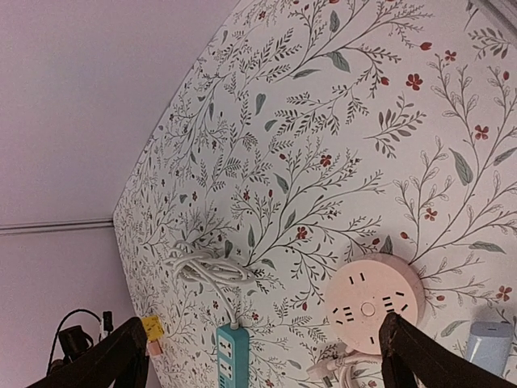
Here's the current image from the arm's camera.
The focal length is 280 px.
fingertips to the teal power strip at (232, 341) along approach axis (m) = 0.19
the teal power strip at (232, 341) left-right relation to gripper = left
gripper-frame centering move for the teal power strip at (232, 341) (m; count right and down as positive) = -0.04, 0.28
